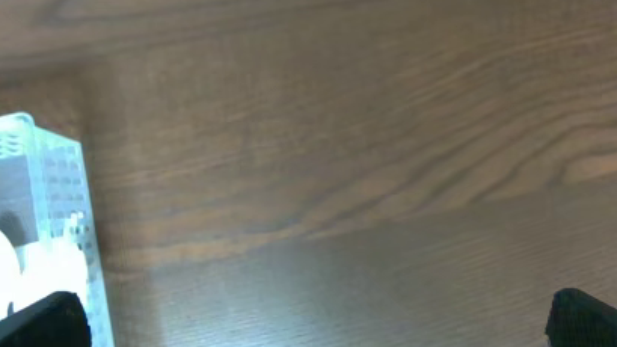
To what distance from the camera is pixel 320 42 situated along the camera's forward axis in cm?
42.5

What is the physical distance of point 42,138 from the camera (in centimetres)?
37.5

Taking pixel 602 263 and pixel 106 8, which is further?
pixel 106 8

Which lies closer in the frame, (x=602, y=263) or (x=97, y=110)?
(x=602, y=263)

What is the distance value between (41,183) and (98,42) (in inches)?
5.61

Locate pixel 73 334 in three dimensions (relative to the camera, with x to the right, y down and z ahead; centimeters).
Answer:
(-4.7, 3.2, 10.0)

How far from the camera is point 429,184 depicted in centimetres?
41.5

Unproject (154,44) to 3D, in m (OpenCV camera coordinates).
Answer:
(-0.138, -0.116, 0.434)

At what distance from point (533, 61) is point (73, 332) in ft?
1.36

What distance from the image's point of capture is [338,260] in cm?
41.8

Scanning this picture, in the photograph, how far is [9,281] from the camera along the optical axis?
412 millimetres

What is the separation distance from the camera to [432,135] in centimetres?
41.6

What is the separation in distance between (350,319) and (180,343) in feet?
0.48

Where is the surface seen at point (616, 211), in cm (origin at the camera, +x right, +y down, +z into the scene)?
(25.5, 3.2, 40.5)

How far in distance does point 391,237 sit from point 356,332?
0.08 m

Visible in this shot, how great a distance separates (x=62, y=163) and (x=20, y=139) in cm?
4.0

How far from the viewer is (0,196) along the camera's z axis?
1.413 ft

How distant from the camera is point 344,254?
0.42 meters

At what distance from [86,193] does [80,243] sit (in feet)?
0.15

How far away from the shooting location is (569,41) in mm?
412
